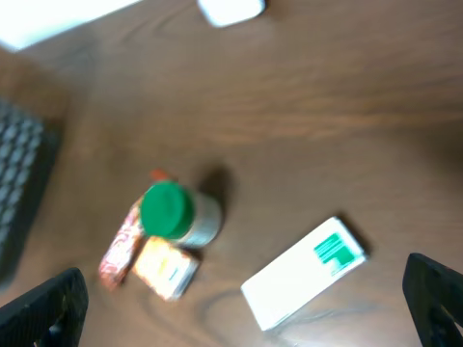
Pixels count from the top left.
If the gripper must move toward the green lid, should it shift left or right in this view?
Left
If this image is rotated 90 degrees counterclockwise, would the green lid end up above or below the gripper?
Below
